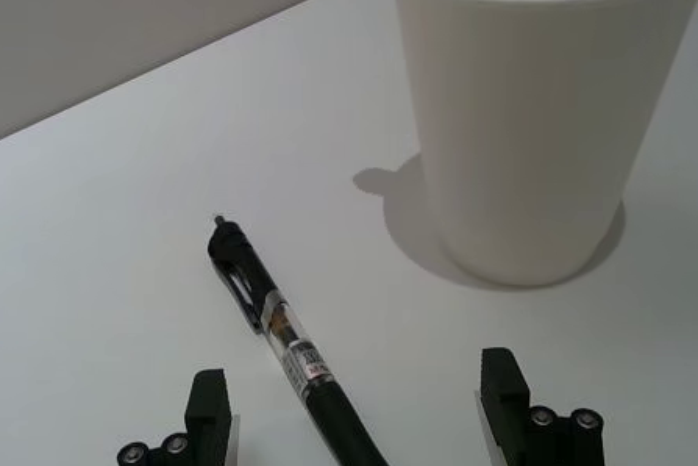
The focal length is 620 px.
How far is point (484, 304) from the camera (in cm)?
23.8
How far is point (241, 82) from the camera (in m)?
0.369
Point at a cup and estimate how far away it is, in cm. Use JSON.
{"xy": [537, 78], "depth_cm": 16.4}
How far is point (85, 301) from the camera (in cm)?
25.6
